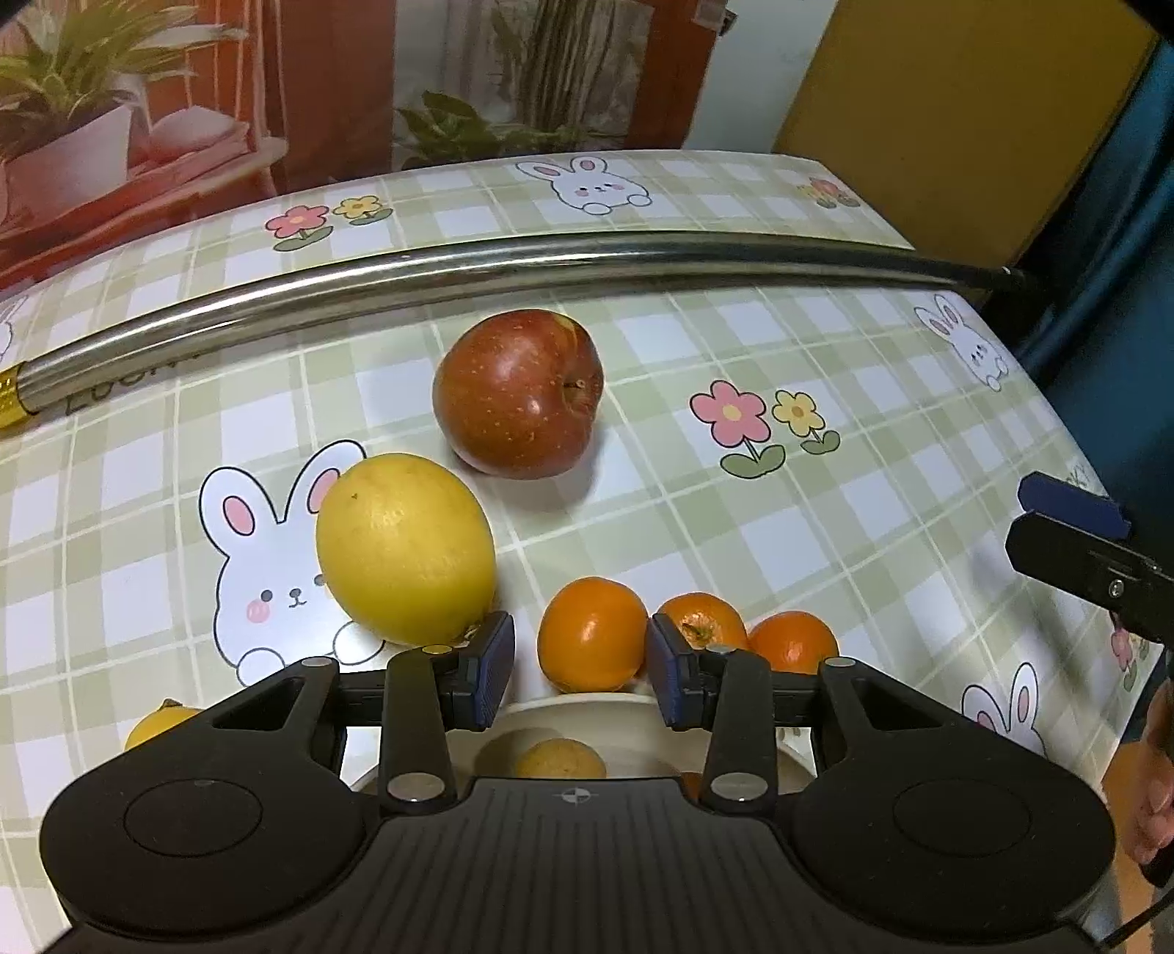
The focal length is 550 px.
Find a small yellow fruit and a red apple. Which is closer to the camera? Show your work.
Small yellow fruit: pixel (556, 756), depth ≈ 14.1 cm
Red apple: pixel (519, 382), depth ≈ 17.1 cm
Depths: 14.1 < 17.1
Answer: small yellow fruit
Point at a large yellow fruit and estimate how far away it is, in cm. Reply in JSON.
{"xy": [405, 541], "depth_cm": 13.9}
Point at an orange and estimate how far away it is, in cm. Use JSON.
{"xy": [593, 624], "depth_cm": 15.9}
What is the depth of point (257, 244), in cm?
25.9
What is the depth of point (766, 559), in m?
0.217
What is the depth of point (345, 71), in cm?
36.4
